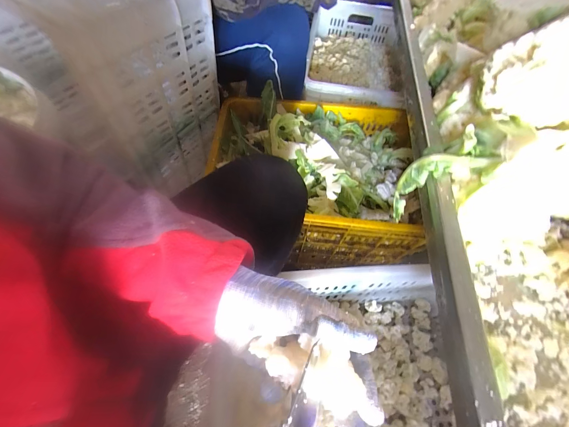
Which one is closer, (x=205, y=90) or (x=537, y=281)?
(x=537, y=281)

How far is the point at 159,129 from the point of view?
49.6cm

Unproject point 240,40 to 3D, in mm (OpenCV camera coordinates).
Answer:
(-93, -367, 523)

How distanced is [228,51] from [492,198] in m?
0.554

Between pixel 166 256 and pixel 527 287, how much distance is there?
1.289ft

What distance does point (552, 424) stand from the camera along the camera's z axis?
22.7 cm

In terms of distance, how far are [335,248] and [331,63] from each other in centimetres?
61.7

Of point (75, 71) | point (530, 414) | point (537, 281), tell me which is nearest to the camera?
point (530, 414)

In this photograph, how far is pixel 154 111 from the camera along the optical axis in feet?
1.512

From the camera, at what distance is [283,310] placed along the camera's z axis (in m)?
0.171

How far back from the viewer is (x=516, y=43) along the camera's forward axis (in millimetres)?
257

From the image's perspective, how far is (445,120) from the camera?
34.4 cm

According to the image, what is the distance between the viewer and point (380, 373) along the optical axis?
52.5 centimetres

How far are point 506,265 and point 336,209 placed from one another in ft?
1.026

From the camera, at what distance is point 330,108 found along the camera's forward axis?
2.081ft

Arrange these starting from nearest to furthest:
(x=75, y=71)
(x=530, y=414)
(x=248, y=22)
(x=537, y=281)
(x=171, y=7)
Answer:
(x=530, y=414) < (x=537, y=281) < (x=75, y=71) < (x=171, y=7) < (x=248, y=22)

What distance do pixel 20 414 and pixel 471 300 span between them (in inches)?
13.10

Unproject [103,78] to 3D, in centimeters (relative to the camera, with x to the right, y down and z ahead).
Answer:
(-25.5, -19.0, 34.7)

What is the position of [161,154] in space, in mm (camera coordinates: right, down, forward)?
(-266, -126, 530)

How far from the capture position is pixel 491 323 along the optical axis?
0.862 feet

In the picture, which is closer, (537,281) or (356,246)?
(537,281)

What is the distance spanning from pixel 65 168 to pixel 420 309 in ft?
2.370

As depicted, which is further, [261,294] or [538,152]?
[538,152]
